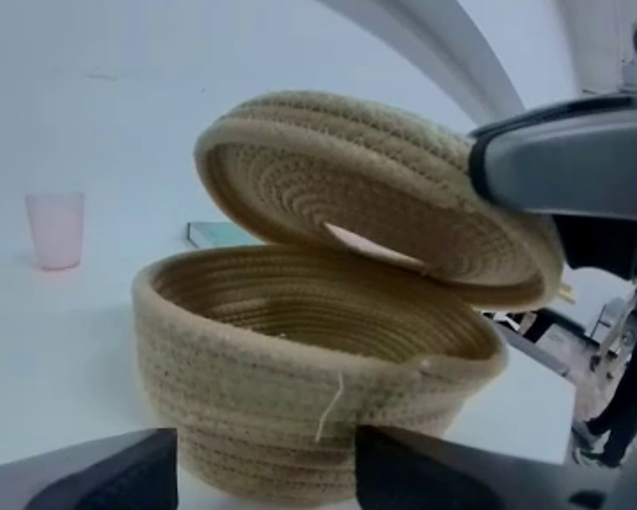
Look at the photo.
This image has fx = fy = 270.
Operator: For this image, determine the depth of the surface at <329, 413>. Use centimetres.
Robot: It's 8.3 centimetres away.
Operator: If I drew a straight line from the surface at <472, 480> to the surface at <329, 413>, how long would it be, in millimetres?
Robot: It's about 52 millimetres.
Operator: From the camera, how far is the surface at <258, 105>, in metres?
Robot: Somewhere near 0.106 metres.
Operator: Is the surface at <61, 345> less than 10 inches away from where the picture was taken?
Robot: yes
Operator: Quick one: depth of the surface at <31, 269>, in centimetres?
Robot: Somewhere near 22.9 centimetres.
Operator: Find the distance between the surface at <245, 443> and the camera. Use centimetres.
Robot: The depth is 8.4 centimetres.
